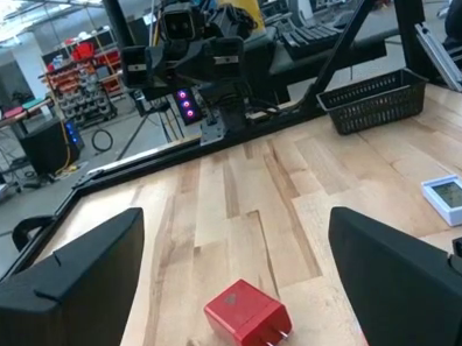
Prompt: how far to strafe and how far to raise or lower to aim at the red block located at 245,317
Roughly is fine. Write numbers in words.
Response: Twenty millimetres to the right and one hundred sixty millimetres down.

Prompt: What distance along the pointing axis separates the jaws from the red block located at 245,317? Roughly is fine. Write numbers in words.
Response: One hundred thirty-three millimetres.

